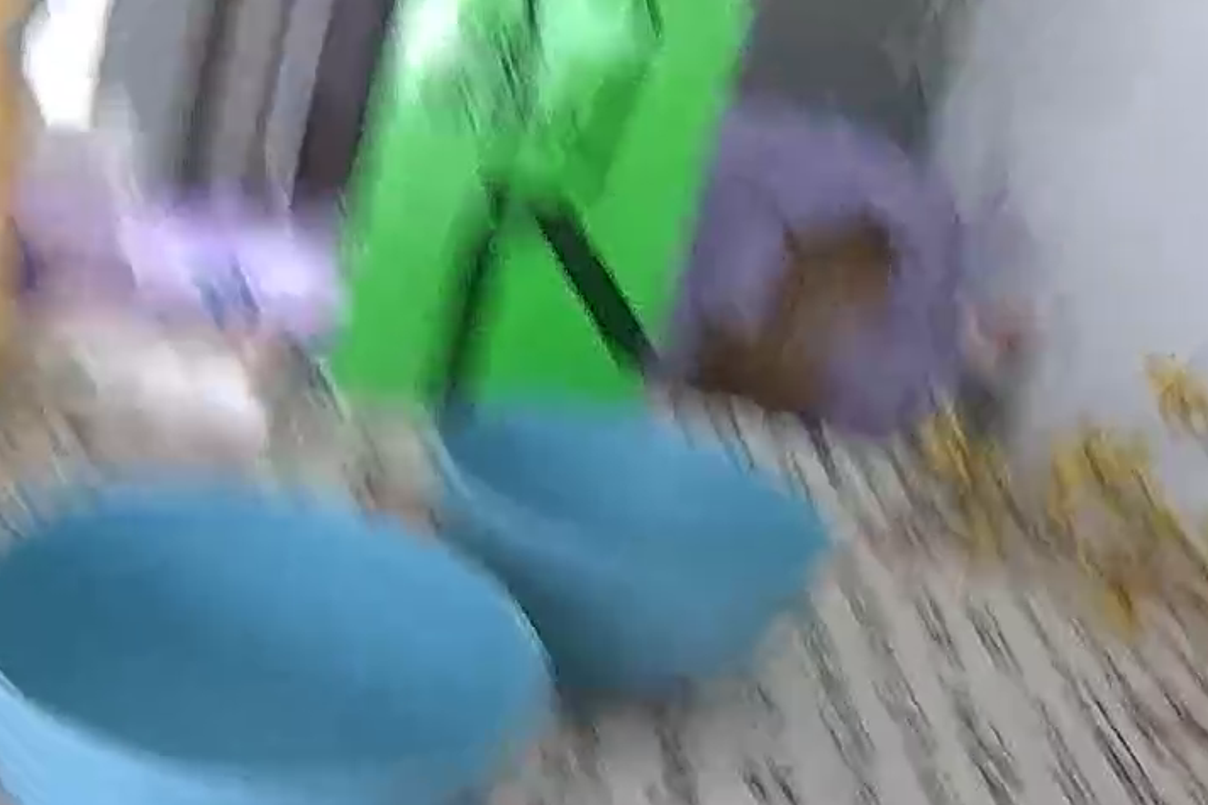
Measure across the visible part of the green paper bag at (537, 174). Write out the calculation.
Real span ≈ 17.8 cm
Endpoints: (366, 129), (695, 217)
Span in pixels = sqrt((695 - 366)^2 + (217 - 129)^2) = 341 px
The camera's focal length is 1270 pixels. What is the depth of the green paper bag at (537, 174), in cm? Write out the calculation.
Depth = focal length * real span / span in pixels = 1270 * 17.8 / 341 = 66.3 cm
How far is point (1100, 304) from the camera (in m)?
1.94
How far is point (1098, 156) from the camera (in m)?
2.04
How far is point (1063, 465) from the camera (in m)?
0.70
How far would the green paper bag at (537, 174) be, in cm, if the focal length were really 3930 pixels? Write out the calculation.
Depth = focal length * real span / span in pixels = 3930 * 17.8 / 341 = 205.1 cm
